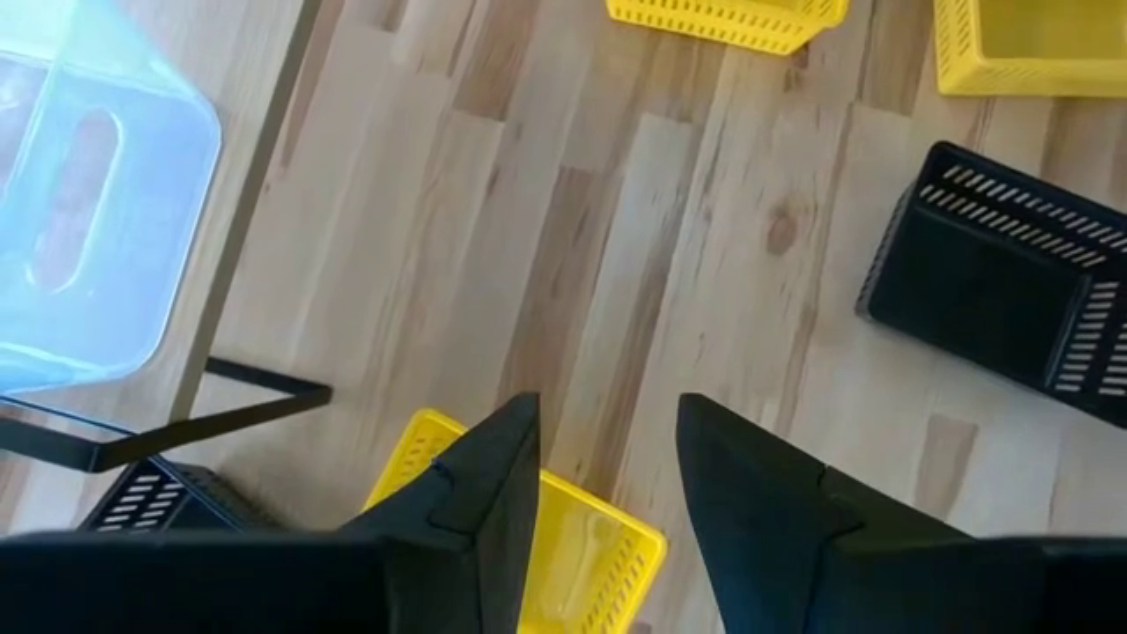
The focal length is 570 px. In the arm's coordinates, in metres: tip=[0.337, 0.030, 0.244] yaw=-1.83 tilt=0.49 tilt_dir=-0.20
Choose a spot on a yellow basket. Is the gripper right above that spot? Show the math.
Yellow basket: at (596, 560)
Spot straight below the gripper: (598, 408)
Offset right in the picture ≈ -0.003 m
Offset up in the picture ≈ -0.095 m
Picture right, in the arm's axes = (cos(yaw), sin(yaw)) = (cos(-1.83), sin(-1.83)) = (-0.256, -0.967)
Picture up, in the arm's axes = (-sin(yaw), cos(yaw)) = (0.967, -0.256)
Move = offset right * picture right + offset up * picture up = -0.003 * (-0.256, -0.967) + (-0.095) * (0.967, -0.256) = (-0.091, 0.027) m
Goal = tip + move = (0.337, 0.030) + (-0.091, 0.027) = (0.246, 0.057) m
Length of the move = sqrt((-0.091)^2 + 0.027^2) = 0.095 m
Lined up (within 0.02 m)? 0.095 >= 0.02, so no
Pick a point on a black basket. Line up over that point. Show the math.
Black basket: at (995, 280)
Spot straight below the gripper: (598, 408)
Offset right in the picture ≈ 0.260 m
Offset up in the picture ≈ 0.081 m
Picture right, in the arm's axes = (cos(yaw), sin(yaw)) = (cos(-1.83), sin(-1.83)) = (-0.256, -0.967)
Picture up, in the arm's axes = (-sin(yaw), cos(yaw)) = (0.967, -0.256)
Move = offset right * picture right + offset up * picture up = 0.260 * (-0.256, -0.967) + 0.081 * (0.967, -0.256) = (0.012, -0.272) m
Goal = tip + move = (0.337, 0.030) + (0.012, -0.272) = (0.349, -0.242) m
Length of the move = sqrt(0.012^2 + (-0.272)^2) = 0.272 m
Lined up already (within 0.02 m)? 0.272 >= 0.02, so no
